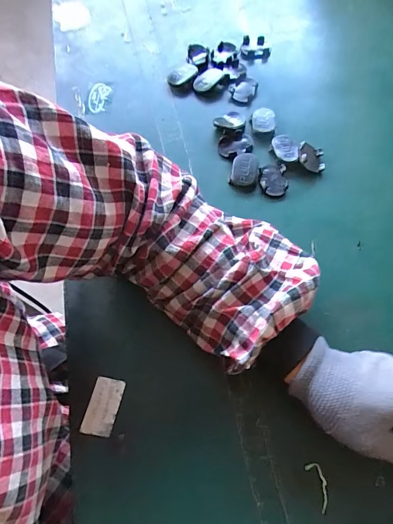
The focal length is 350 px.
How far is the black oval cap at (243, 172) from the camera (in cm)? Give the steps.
Opposite edges: (244, 152), (243, 187)
True size ≈ 3.9 cm
Apparent size = √((244 − 243)² + (187 − 152)²) = 35 px
Depth = focal length × true size ÷ apparent size = 350 × 3.9 ÷ 35 = 39.0 cm
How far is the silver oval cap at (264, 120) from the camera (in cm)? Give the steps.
Opposite edges: (263, 107), (263, 133)
True size ≈ 3.2 cm
Apparent size = 133 − 107 = 26 px
Depth = focal length × true size ÷ apparent size = 350 × 3.2 ÷ 26 = 43.1 cm
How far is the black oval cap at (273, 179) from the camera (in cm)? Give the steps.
Opposite edges: (274, 164), (274, 198)
True size ≈ 3.9 cm
Apparent size = 198 − 164 = 34 px
Depth = focal length × true size ÷ apparent size = 350 × 3.9 ÷ 34 = 40.1 cm
